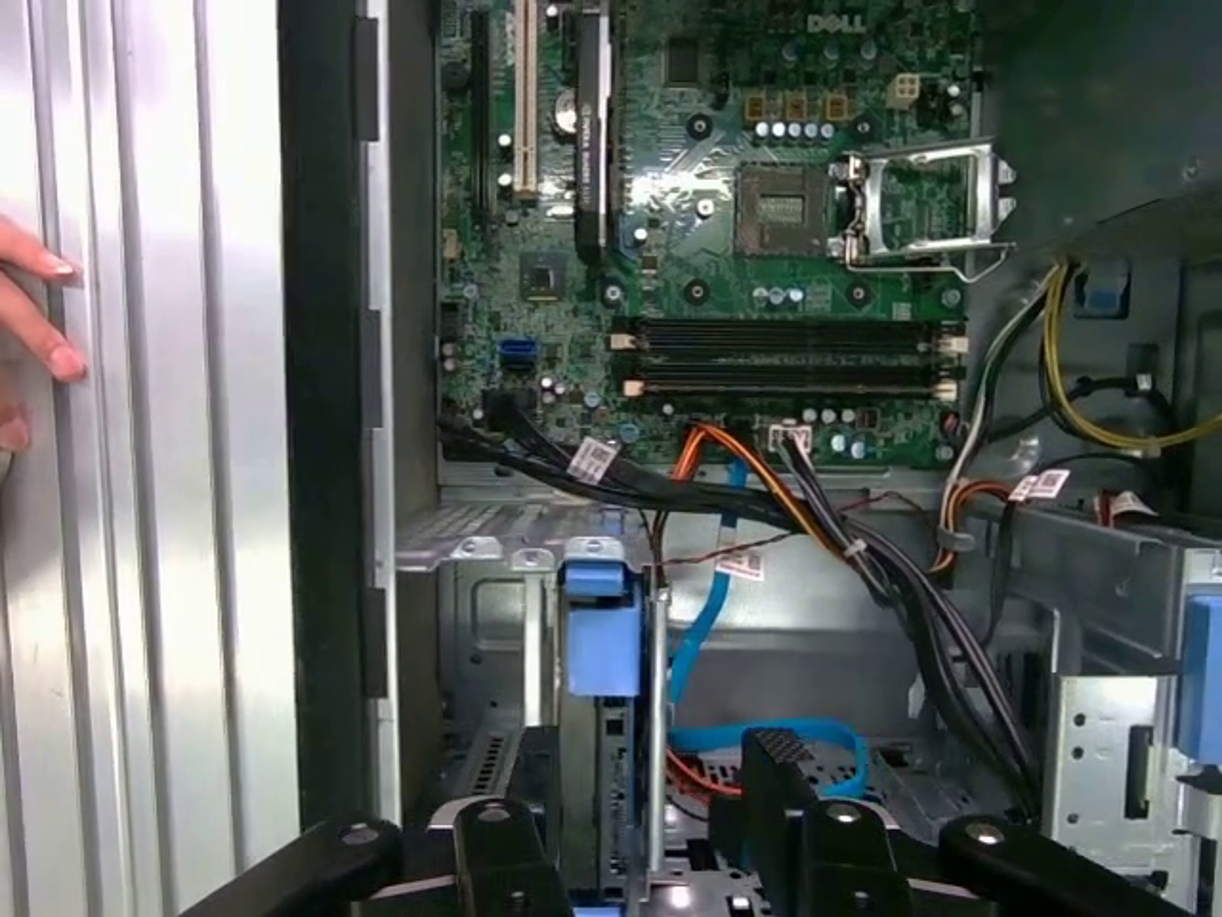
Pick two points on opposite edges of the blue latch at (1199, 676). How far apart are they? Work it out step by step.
Real span ~ 4.7 cm
Edges: (1199, 597), (1199, 763)
Apparent span = 763 - 597 = 166 px
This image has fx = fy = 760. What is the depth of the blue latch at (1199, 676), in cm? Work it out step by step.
Depth = focal length * real span / apparent span = 760 * 4.7 / 166 = 21.5 cm
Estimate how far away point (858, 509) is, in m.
0.37
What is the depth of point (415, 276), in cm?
31.8
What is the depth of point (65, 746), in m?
0.40
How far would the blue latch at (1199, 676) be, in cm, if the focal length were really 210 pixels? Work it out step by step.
Depth = focal length * real span / apparent span = 210 * 4.7 / 166 = 5.9 cm
